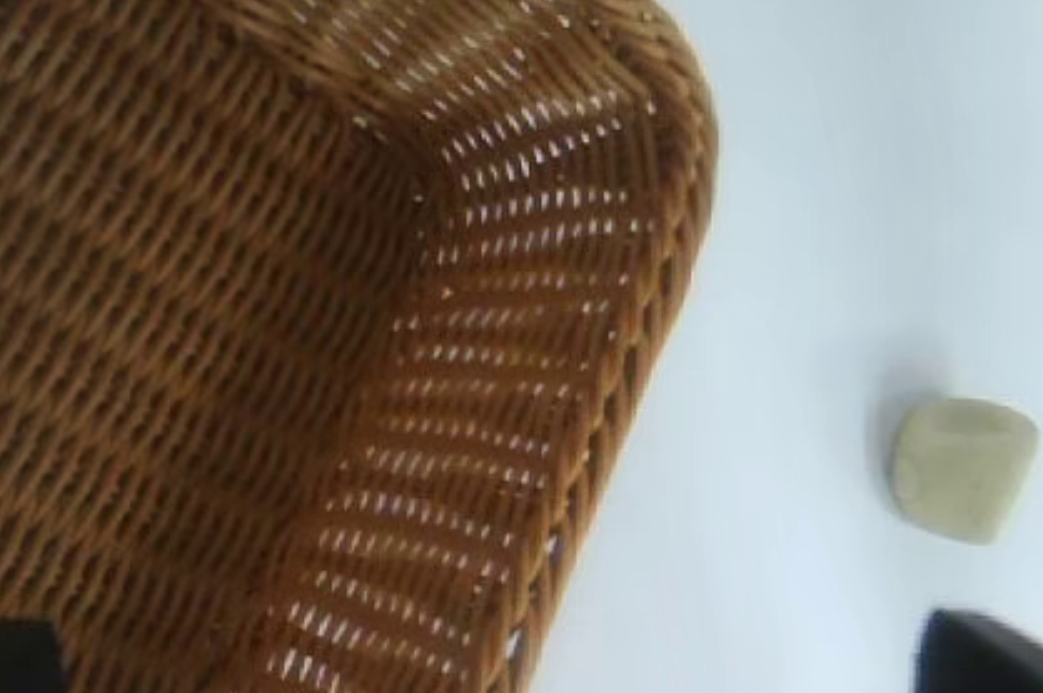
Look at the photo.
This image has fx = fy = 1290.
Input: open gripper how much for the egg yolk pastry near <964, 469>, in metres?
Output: 0.049
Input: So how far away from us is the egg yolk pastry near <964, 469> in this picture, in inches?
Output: 20.1
